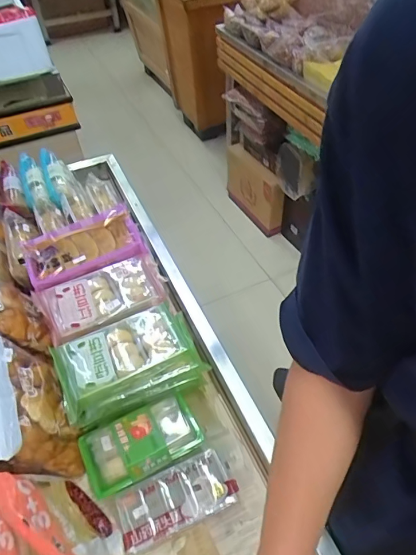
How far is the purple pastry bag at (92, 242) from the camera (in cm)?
69.5
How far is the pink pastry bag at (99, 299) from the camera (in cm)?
64.8
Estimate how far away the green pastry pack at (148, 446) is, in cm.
60.1
